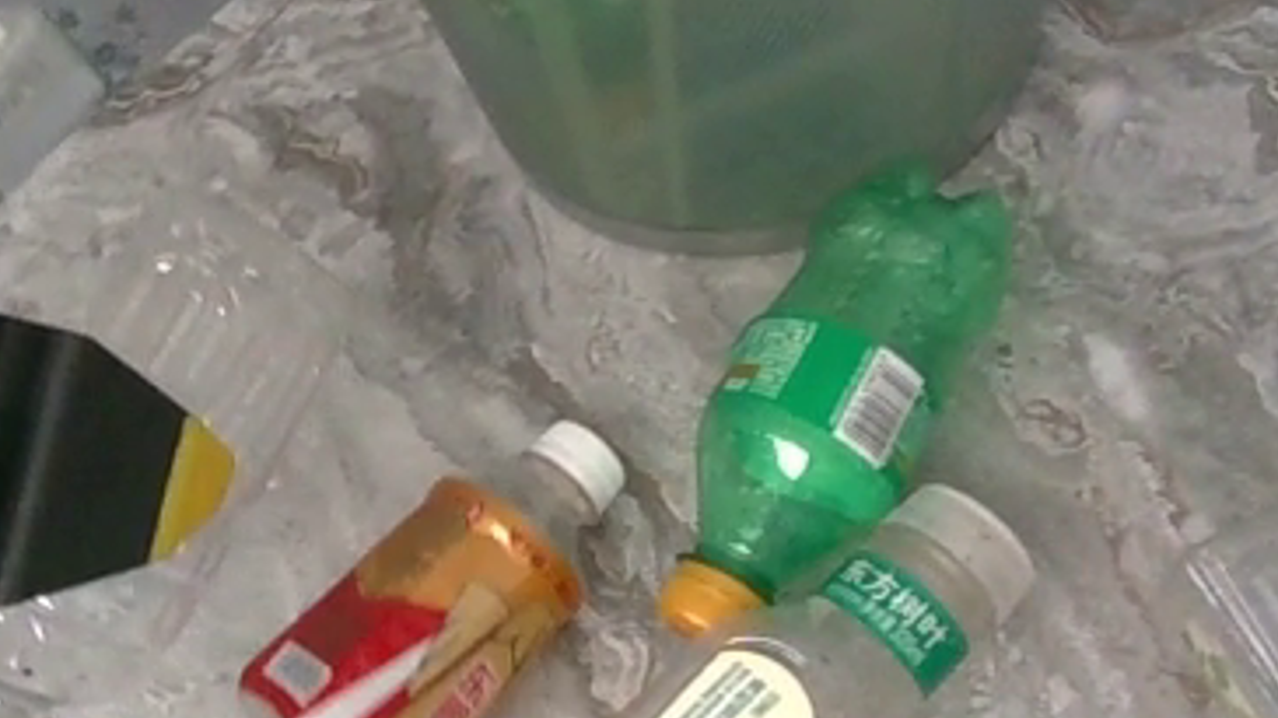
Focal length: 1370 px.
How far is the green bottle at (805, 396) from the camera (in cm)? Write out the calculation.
True span ≈ 6.0 cm
Endpoints: (728, 357), (919, 454)
Span in the image = √((919 - 728)² + (454 - 357)²) = 214 px
Depth = focal length · true span / span in the image = 1370 · 6.0 / 214 = 38.4 cm
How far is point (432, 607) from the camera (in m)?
0.385
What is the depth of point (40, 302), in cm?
59.7
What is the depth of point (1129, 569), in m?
0.388
